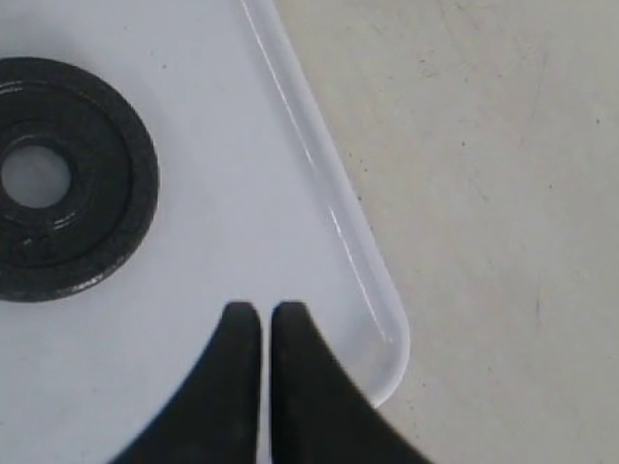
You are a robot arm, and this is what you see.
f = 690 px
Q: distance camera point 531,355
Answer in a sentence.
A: Point 531,355 appears at a camera distance of 38 centimeters.
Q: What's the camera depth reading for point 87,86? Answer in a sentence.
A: The estimated depth of point 87,86 from the camera is 27 centimeters.
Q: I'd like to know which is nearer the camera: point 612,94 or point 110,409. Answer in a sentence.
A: Of point 612,94 and point 110,409, the camera is closer to point 110,409.
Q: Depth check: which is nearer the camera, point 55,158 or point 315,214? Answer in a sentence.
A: Checking point 55,158 against point 315,214, the one with less depth is point 55,158.
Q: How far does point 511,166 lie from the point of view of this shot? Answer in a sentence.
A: The depth of point 511,166 is 40 centimeters.
